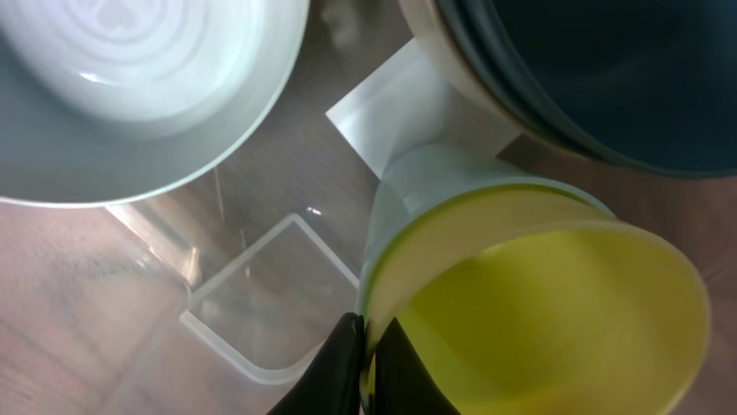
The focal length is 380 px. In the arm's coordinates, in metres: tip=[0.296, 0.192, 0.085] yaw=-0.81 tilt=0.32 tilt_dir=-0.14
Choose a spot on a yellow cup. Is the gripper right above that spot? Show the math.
Yellow cup: at (541, 300)
Where the gripper would land: (316, 231)
Gap right in the picture ~ 0.076 m
Gap up in the picture ~ -0.012 m
Picture right, in the arm's axes = (cos(yaw), sin(yaw)) = (cos(-0.81), sin(-0.81)) = (0.689, -0.724)
Picture up, in the arm's axes = (-sin(yaw), cos(yaw)) = (0.724, 0.689)
Move = gap right * picture right + gap up * picture up = 0.076 * (0.689, -0.724) + (-0.012) * (0.724, 0.689) = (0.044, -0.063) m
Target = tip + move = (0.296, 0.192) + (0.044, -0.063) = (0.340, 0.129) m
Distance to move = sqrt(0.044**2 + (-0.063)**2) = 0.077 m
Lined up (within 0.02 m)? 0.077 >= 0.02, so no
